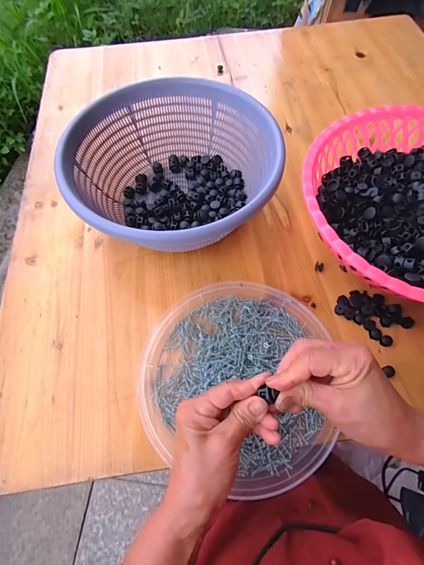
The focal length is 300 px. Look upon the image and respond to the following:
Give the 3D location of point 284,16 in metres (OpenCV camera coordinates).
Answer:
(0.463, -1.711, 1.910)

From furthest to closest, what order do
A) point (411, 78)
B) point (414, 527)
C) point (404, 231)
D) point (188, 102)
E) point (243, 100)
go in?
1. point (411, 78)
2. point (188, 102)
3. point (243, 100)
4. point (404, 231)
5. point (414, 527)

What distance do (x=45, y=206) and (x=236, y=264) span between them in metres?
0.329

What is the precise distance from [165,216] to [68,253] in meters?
0.155

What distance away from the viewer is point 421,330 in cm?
38.1

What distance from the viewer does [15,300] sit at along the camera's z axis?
41.1cm

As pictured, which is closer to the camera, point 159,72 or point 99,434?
point 99,434

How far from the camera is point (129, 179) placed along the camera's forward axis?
49.7 centimetres

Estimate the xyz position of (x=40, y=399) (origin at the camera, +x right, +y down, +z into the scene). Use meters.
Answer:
(-0.206, 0.140, 0.357)

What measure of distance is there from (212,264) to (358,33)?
0.678 metres

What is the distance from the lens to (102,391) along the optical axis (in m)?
0.359

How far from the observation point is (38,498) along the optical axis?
0.913 metres

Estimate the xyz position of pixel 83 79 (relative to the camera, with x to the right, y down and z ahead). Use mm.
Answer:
(-276, -434, 637)

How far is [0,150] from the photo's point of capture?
167.1 cm

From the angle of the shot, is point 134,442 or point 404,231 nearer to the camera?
point 134,442

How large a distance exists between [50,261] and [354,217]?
0.437 metres

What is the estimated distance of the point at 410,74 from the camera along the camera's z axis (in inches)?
24.07

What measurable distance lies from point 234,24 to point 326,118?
2.067m

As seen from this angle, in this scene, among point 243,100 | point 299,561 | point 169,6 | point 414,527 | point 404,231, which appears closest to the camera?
point 414,527

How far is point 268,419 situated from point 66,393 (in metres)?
0.248

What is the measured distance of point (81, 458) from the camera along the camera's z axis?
329 millimetres

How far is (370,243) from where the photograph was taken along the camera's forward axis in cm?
38.6

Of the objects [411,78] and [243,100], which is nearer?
[243,100]
